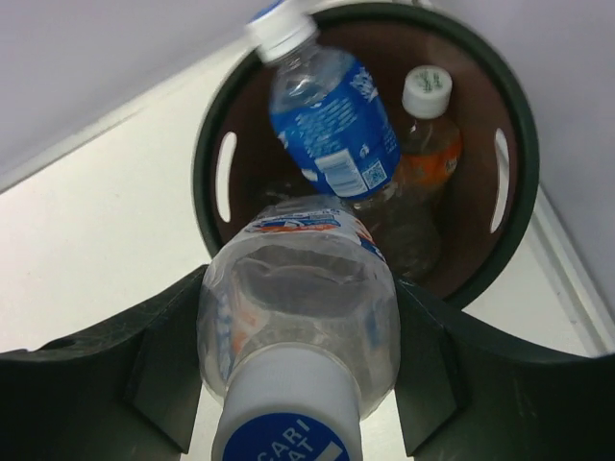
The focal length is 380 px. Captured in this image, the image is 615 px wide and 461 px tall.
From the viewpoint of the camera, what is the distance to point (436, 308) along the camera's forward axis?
3.94 inches

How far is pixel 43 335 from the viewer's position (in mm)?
529

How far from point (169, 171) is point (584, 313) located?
520 mm

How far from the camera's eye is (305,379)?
0.264 feet

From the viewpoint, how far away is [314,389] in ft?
0.259

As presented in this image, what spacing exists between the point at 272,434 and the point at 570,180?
0.434 m

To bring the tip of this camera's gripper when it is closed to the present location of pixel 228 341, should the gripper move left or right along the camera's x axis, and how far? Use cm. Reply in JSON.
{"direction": "left", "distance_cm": 1.8}

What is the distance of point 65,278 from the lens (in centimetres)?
52.6

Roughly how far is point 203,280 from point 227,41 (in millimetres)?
459

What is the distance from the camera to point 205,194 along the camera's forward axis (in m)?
0.231

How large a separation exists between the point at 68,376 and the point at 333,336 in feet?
0.196

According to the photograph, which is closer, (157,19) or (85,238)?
(157,19)

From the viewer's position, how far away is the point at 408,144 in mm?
254

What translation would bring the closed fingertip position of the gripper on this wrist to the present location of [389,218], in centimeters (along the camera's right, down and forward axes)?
(6.0, -2.6, 10.6)

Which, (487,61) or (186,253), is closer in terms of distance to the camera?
(487,61)

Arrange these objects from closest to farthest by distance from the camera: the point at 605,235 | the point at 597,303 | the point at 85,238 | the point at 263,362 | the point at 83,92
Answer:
the point at 263,362, the point at 605,235, the point at 597,303, the point at 83,92, the point at 85,238

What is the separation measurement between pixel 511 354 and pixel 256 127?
0.719 feet

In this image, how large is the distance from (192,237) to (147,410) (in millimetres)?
426

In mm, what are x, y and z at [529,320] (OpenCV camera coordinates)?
(246, 100, 410)

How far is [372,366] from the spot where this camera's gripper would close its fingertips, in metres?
0.053

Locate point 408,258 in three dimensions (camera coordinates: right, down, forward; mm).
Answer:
(71, 20, 261)

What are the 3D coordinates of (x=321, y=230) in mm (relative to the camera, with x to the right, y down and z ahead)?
(6, 0, 133)

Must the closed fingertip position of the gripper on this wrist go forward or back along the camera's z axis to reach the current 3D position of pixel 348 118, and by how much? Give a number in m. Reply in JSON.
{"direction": "forward", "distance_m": 0.052}

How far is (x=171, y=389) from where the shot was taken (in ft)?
0.320

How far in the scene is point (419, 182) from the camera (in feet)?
0.835

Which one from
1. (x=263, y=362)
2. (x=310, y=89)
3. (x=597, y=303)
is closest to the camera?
(x=263, y=362)
